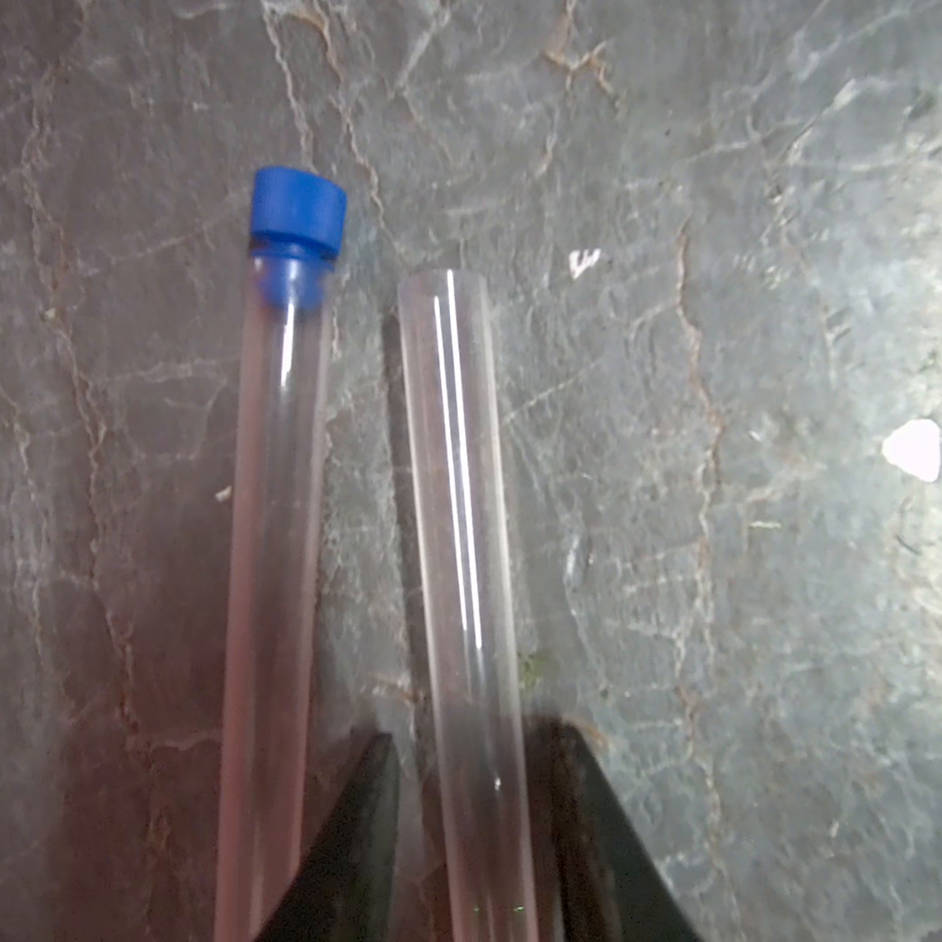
<question>Does the bright blue stopper cap have a width larger than 0.03m? Return a boolean.</question>
<answer>false</answer>
